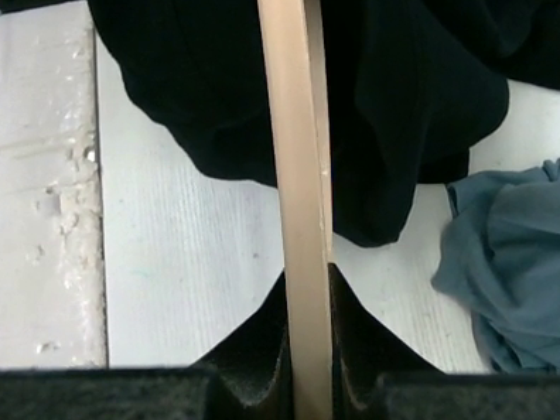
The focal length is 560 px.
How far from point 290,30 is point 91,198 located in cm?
38.5

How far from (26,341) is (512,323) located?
33.7cm

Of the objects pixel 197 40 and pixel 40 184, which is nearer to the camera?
pixel 197 40

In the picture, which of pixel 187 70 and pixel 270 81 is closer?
pixel 270 81

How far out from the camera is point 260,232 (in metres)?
0.421

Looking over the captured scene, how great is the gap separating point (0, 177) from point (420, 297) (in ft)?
1.107

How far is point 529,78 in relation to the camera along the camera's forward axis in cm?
42.9

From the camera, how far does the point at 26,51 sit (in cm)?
48.0

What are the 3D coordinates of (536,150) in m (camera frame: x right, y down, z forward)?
(0.199, -0.046, 0.415)

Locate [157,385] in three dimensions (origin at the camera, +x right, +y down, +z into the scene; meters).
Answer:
(-0.009, 0.012, 0.040)

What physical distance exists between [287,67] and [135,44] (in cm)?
10.6

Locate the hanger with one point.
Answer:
(287, 62)

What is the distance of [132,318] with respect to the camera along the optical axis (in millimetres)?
415

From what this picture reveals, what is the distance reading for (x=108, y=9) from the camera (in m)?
0.166

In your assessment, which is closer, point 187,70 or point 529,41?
point 187,70

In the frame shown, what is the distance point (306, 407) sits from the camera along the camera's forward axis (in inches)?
3.47

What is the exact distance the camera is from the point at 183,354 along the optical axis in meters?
0.404

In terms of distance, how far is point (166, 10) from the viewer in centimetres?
15.9
